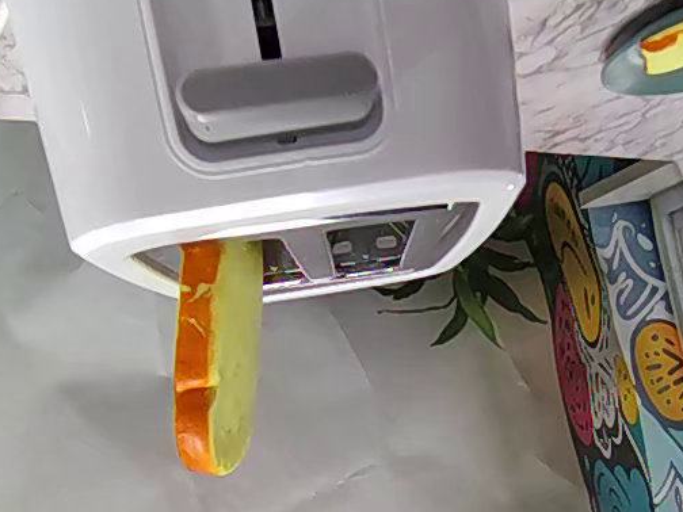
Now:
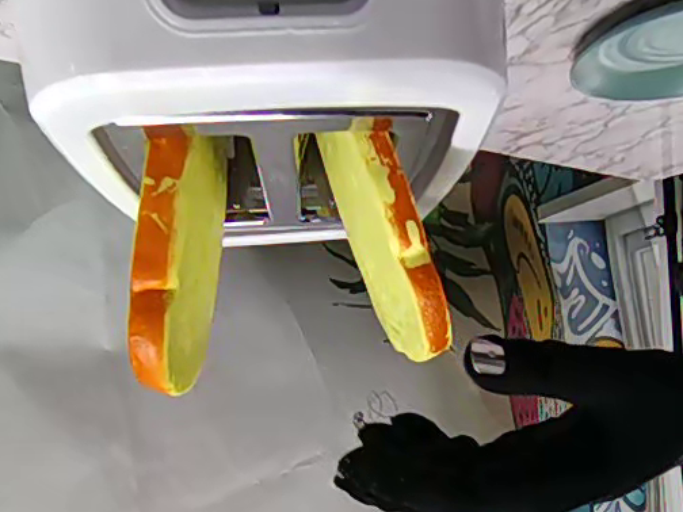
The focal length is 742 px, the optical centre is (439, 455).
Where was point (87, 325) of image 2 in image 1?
[143, 355]
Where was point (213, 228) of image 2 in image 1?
[251, 306]
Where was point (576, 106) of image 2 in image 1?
[610, 102]
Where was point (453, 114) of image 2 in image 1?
[473, 204]
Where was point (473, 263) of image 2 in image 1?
[516, 257]
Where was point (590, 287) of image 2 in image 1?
[637, 270]
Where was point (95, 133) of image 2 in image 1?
[134, 256]
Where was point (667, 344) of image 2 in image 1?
out of view
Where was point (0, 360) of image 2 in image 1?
[64, 395]
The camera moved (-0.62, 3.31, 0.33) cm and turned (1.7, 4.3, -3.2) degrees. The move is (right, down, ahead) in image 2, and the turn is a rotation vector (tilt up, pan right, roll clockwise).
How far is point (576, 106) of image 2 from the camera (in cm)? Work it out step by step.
Same point in image 1: (610, 102)
Lens distortion: small
With the camera's turn undone = (610, 102) rotated by (-1.7, -4.3, 3.2) degrees = (569, 142)
Disparity in y = 142 - 106 = 36 px
Pixels from centre = 142 - 455 = -313 px
Depth = (focal length × move down - pixels from centre × move ahead) / disparity = (742 × 3.31 - (-313) × 0.33) / 36 = (2456.02 - (-103.29)) / 36 = 2559.31 / 36 = 71.1 cm
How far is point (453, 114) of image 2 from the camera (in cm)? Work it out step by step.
Same point in image 1: (473, 204)
Lens distortion: small
With the camera's turn undone = (473, 204) rotated by (-1.7, -4.3, 3.2) degrees = (430, 229)
Disparity in y = 229 - 114 = 115 px
Pixels from centre = 229 - 455 = -226 px
Depth = (focal length × move down - pixels from centre × move ahead) / disparity = (742 × 3.31 - (-226) × 0.33) / 115 = (2456.02 - (-74.58)) / 115 = 2530.6 / 115 = 22.0 cm
